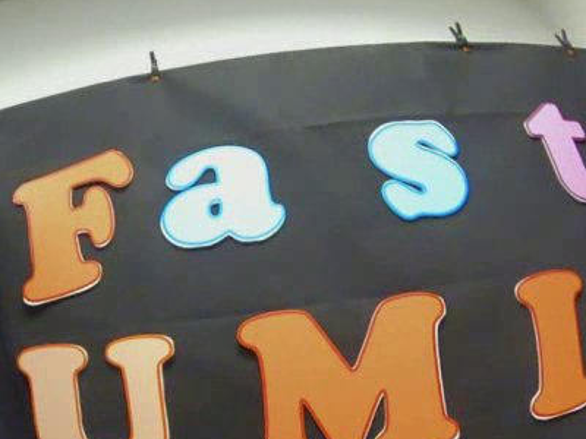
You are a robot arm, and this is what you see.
Can you tell if the spot at pixel (156,95) is closer to the camera than the spot at pixel (347,422)?

no

Figure out whether the spot at pixel (126,98) or the spot at pixel (62,338) is nearer the camera.

spot at pixel (62,338)

I want to know how far the spot at pixel (66,240) is from the camera. [inches] Number only.

34.4

depth from camera for the spot at pixel (520,27)
[inches] Number only.

71.5

What is the depth value of the spot at pixel (418,144) in inches? Number only.

36.5

Estimate the true distance between the spot at pixel (62,338) and the spot at pixel (347,422). [inches] Number only.

22.0

